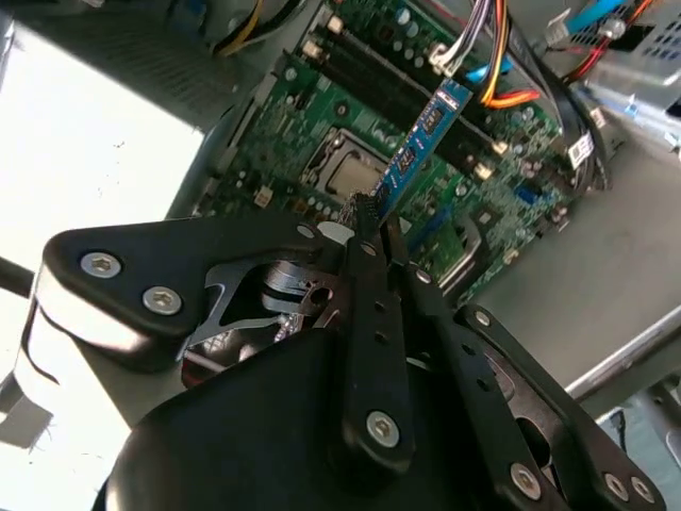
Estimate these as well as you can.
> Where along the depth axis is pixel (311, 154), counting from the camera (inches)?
Depth: 12.8 in.
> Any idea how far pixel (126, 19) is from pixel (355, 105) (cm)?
Looks like 15.2 cm.
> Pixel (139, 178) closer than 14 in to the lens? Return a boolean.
True
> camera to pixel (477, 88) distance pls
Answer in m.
I'd say 0.270 m.
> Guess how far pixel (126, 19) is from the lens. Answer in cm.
Pixel (126, 19) sits about 22.8 cm away.
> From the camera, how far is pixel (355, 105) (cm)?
30.7 cm.
